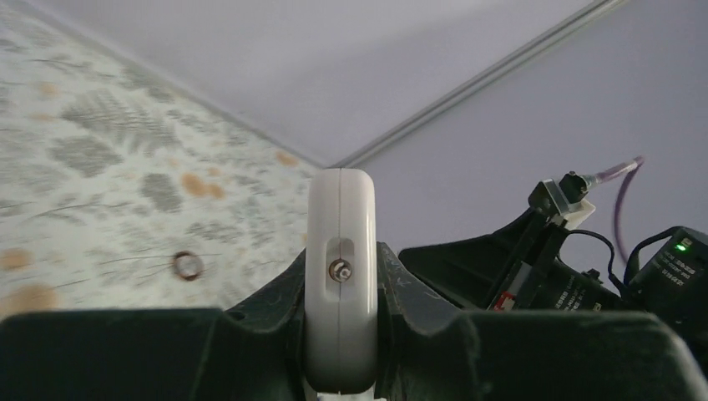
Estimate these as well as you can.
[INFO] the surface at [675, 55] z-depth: 70.6 cm
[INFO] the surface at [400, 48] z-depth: 72.6 cm
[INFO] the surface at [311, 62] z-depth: 67.6 cm
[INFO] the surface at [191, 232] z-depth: 47.3 cm
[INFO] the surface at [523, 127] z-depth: 82.5 cm
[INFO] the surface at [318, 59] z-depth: 68.0 cm
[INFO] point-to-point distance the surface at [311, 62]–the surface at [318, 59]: 1.6 cm
